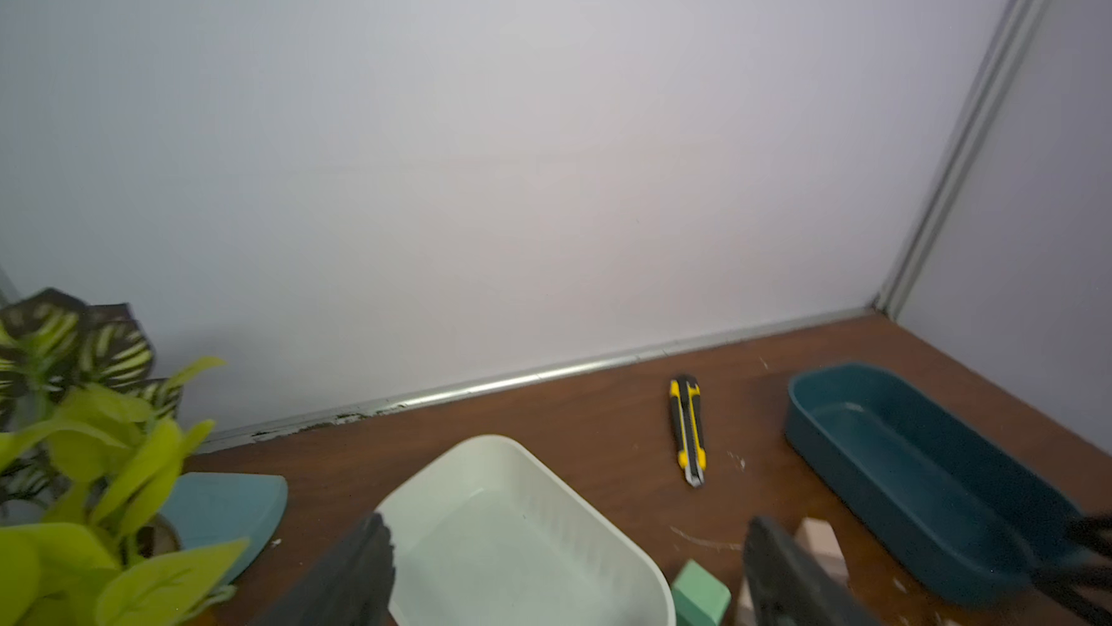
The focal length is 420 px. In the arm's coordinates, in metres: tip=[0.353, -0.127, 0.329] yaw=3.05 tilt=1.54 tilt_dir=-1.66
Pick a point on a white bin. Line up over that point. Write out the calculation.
White bin: pixel (478, 447)
Where the gripper would land: below the picture
Gap right in the picture ≈ -0.082 m
Gap up in the picture ≈ 0.249 m
Picture right, in the arm's axes = (cos(yaw), sin(yaw)) = (cos(3.05), sin(3.05)) = (-0.996, 0.091)
Picture up, in the arm's axes = (-sin(yaw), cos(yaw)) = (-0.091, -0.996)
Move = gap right * picture right + gap up * picture up = -0.082 * (-0.996, 0.091) + 0.249 * (-0.091, -0.996) = (0.059, -0.255) m
New position = tip + move = (0.353, -0.127) + (0.059, -0.255) = (0.412, -0.382) m
Length of the move = sqrt(0.059^2 + (-0.255)^2) = 0.262 m
Lined up before the move (within 0.02 m)? 0.262 >= 0.02, so no
